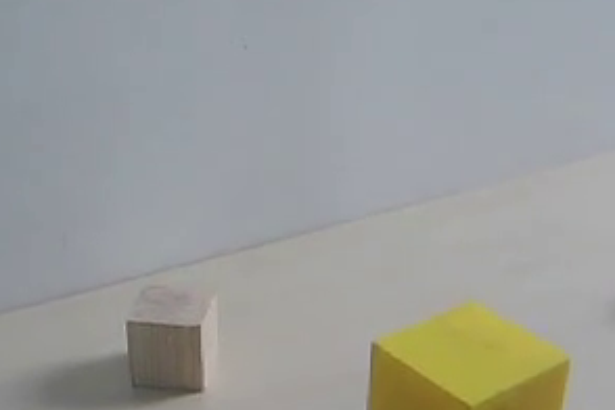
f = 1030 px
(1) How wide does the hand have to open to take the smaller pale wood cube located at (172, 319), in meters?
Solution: 0.056 m
